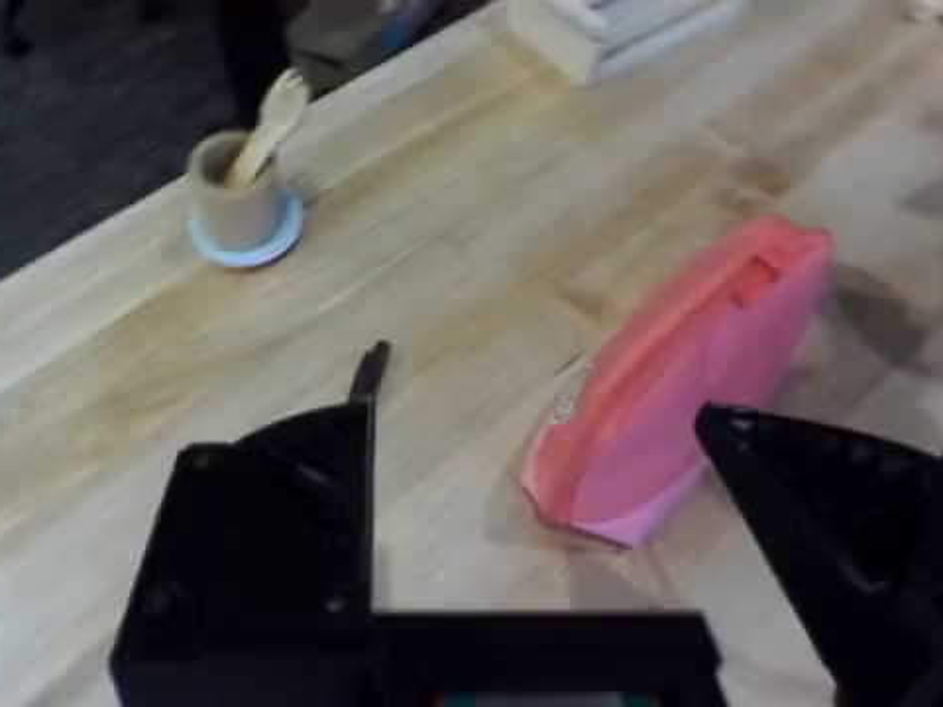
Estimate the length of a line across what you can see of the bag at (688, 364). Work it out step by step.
Real size ≈ 22.4 cm
Edge pixels: (553, 524), (806, 226)
Apparent size = √((806 - 553)² + (524 - 226)²) = 391 px
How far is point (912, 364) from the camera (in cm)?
45.6
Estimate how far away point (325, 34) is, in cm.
177.8
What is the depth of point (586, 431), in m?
0.353
